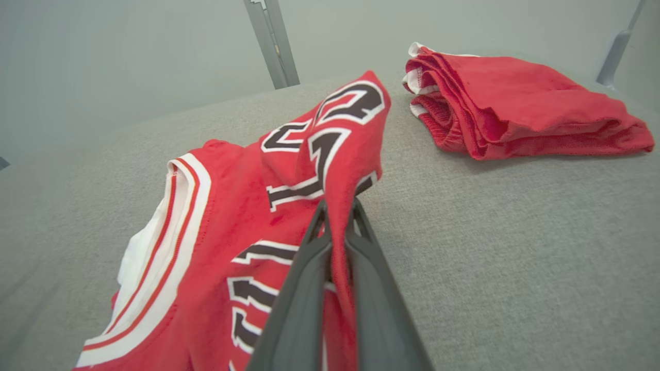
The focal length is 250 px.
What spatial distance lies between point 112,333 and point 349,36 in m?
0.730

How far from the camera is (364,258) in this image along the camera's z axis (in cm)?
7.0

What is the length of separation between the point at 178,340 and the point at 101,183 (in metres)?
0.277

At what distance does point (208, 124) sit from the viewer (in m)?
0.361

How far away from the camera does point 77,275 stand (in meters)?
0.209

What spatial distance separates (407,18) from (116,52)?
0.756 metres

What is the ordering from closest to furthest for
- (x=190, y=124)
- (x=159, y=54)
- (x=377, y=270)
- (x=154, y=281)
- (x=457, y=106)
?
(x=377, y=270) → (x=154, y=281) → (x=457, y=106) → (x=190, y=124) → (x=159, y=54)

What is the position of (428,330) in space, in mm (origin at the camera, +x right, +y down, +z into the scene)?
(58, 84, 145)

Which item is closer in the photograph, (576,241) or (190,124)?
(576,241)

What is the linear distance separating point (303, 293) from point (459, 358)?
0.412 feet

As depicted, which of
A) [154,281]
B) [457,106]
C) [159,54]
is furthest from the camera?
[159,54]

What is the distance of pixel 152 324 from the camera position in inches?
5.55

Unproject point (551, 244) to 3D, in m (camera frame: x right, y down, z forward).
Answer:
(0.148, 0.040, 0.164)

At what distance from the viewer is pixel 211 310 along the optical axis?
11.8cm

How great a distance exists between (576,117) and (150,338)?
1.038ft

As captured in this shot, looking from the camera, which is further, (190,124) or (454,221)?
(190,124)

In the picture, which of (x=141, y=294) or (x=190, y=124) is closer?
(x=141, y=294)

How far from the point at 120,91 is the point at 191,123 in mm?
524

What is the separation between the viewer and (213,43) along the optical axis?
646mm

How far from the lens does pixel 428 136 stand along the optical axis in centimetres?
25.1

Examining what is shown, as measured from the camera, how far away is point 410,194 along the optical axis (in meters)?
0.207

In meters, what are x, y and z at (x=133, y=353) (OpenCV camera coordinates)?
(-0.108, 0.094, 0.136)

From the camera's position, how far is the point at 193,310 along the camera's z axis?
120 millimetres
